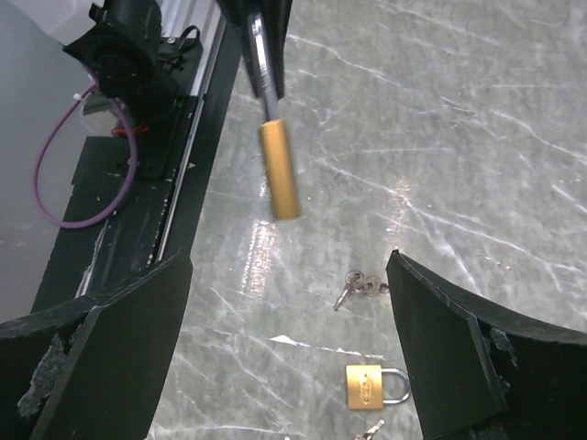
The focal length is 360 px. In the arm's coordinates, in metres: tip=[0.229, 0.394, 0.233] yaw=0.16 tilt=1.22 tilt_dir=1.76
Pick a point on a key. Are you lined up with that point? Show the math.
Key: at (355, 279)
Going straight down, the gripper lands at: (316, 311)
Error right in the image ~ 0.038 m
Error up in the image ~ 0.031 m
Image right, in the arm's axes = (cos(yaw), sin(yaw)) = (cos(0.16), sin(0.16)) = (0.987, 0.159)
Image up, in the arm's axes = (-sin(yaw), cos(yaw)) = (-0.159, 0.987)
Move = error right * image right + error up * image up = 0.038 * (0.987, 0.159) + 0.031 * (-0.159, 0.987) = (0.033, 0.037) m
New position = tip + move = (0.229, 0.394) + (0.033, 0.037) = (0.262, 0.431) m
Distance to move = sqrt(0.033**2 + 0.037**2) = 0.050 m
Lined up (within 0.02 m)? 0.050 >= 0.02, so no
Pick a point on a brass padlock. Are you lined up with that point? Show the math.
Brass padlock: at (363, 378)
Going straight down, the gripper lands at: (316, 311)
Error right in the image ~ 0.042 m
Error up in the image ~ -0.059 m
Image right, in the arm's axes = (cos(yaw), sin(yaw)) = (cos(0.16), sin(0.16)) = (0.987, 0.159)
Image up, in the arm's axes = (-sin(yaw), cos(yaw)) = (-0.159, 0.987)
Move = error right * image right + error up * image up = 0.042 * (0.987, 0.159) + (-0.059) * (-0.159, 0.987) = (0.051, -0.052) m
New position = tip + move = (0.229, 0.394) + (0.051, -0.052) = (0.280, 0.342) m
Distance to move = sqrt(0.051**2 + (-0.052)**2) = 0.073 m
Lined up (within 0.02 m)? 0.073 >= 0.02, so no
